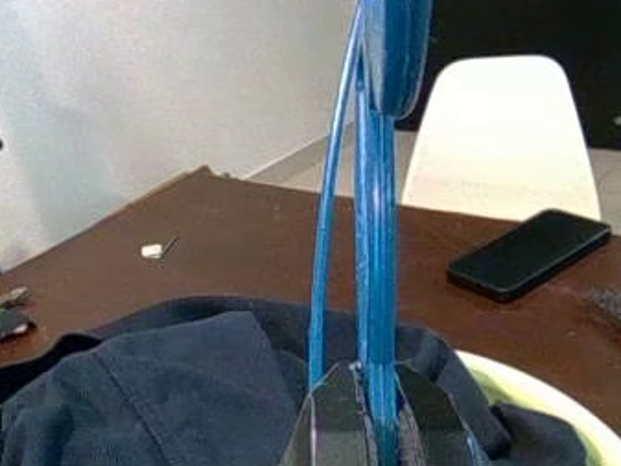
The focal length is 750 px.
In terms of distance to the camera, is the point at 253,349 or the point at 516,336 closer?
the point at 253,349

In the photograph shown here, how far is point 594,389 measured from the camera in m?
0.491

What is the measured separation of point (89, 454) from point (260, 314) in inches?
5.34

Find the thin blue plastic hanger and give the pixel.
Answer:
(380,133)

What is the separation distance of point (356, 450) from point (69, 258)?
2.767 ft

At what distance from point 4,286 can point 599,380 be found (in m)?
0.643

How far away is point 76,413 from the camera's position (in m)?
0.260

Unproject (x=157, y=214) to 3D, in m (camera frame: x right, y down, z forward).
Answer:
(-0.195, -0.023, 0.950)

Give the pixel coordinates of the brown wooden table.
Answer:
(277,234)

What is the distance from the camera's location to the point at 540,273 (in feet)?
2.091

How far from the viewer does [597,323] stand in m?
0.570

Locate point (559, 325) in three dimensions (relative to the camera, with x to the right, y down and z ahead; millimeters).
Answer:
(194, 72, 576)

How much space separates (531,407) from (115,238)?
643 millimetres

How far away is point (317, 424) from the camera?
0.088m

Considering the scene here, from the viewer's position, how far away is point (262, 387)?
11.20 inches

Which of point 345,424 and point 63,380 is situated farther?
point 63,380

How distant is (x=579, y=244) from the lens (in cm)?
67.3

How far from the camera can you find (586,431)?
34.4 cm

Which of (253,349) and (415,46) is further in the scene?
(253,349)
